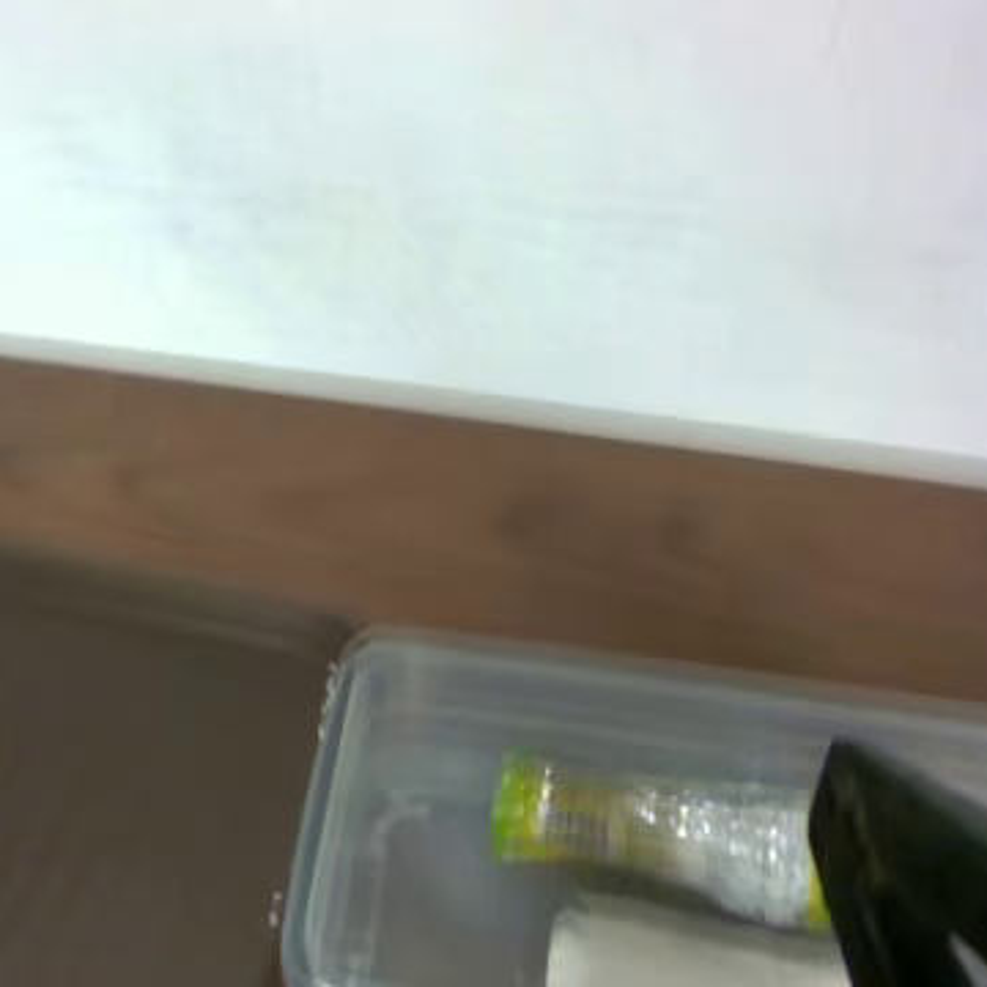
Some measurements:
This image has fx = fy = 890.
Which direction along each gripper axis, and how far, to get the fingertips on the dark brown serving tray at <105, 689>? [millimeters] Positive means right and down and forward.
-131, 207, 293
